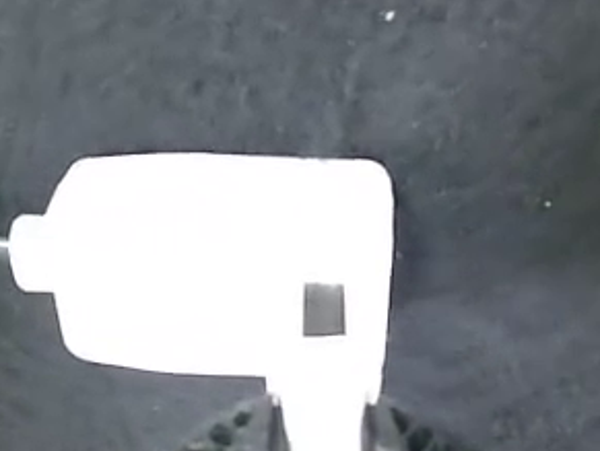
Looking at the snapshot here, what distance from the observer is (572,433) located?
0.541 feet

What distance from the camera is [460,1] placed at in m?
0.124

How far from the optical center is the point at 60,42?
135 millimetres

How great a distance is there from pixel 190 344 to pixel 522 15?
0.067 meters

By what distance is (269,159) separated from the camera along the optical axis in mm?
139

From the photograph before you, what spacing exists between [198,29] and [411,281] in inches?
2.01

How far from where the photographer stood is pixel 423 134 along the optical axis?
0.444 feet

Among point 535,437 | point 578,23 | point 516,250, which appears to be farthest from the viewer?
point 535,437

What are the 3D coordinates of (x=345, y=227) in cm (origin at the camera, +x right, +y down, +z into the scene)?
(0.6, 0.0, 13.4)

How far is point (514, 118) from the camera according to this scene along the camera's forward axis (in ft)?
0.434

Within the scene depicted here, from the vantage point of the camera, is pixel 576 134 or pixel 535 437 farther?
pixel 535 437

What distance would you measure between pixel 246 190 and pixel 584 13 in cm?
5.2

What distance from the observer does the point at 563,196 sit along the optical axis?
0.138 metres

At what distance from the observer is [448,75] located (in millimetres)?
130

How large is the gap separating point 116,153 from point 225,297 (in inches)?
1.08

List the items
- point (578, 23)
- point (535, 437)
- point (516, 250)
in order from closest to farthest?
1. point (578, 23)
2. point (516, 250)
3. point (535, 437)

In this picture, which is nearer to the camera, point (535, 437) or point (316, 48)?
point (316, 48)

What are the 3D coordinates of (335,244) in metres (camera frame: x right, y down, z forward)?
(0.005, 0.003, 0.134)

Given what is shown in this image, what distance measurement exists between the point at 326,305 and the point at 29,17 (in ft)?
0.184

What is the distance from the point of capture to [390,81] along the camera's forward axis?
132 mm

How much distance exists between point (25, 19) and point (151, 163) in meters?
0.025

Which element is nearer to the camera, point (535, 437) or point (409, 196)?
point (409, 196)

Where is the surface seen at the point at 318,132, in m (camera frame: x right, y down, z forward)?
(0.003, -0.013, 0.137)
